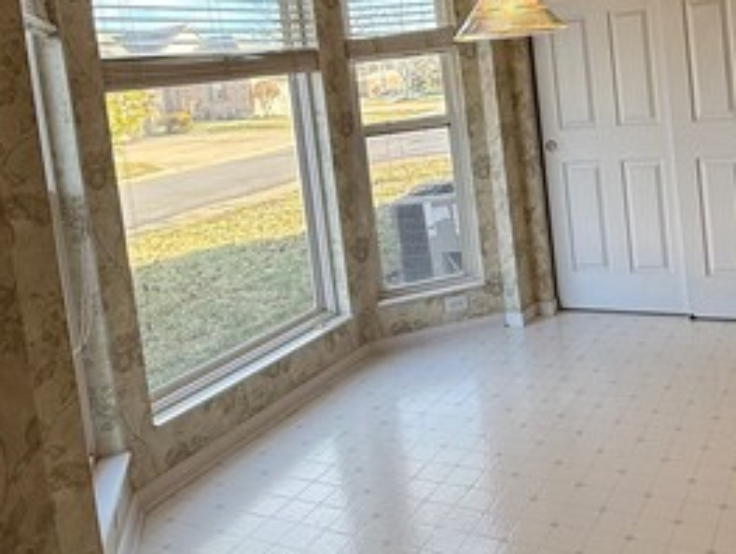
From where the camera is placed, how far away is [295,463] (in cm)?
324

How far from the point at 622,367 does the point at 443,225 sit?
1.29 meters

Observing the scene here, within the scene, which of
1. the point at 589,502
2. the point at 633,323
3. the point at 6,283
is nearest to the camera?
the point at 6,283

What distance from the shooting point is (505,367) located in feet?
12.4

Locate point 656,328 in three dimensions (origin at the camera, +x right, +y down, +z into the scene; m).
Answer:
(1.54, 0.25, 3.95)

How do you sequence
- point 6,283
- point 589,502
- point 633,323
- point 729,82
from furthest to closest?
point 633,323
point 729,82
point 589,502
point 6,283

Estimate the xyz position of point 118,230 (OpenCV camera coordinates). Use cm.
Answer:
(-88, -20, 294)

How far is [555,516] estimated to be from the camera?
100.0 inches

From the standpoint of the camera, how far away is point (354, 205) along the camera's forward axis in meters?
4.03

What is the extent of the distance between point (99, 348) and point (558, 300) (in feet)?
8.37

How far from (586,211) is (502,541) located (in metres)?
2.21

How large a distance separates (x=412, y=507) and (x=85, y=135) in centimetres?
171

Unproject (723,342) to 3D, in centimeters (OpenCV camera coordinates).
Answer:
(175, 31, 362)

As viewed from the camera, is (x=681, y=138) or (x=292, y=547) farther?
(x=681, y=138)

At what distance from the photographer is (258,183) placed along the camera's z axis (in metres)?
3.61

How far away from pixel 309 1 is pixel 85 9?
1264 millimetres

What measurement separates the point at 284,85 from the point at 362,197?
74 centimetres

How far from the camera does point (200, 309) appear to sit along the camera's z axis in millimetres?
3417

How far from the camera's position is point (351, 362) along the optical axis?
410cm

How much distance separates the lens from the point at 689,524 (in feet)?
7.71

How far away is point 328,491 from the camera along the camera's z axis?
2978mm

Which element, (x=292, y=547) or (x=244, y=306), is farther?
(x=244, y=306)
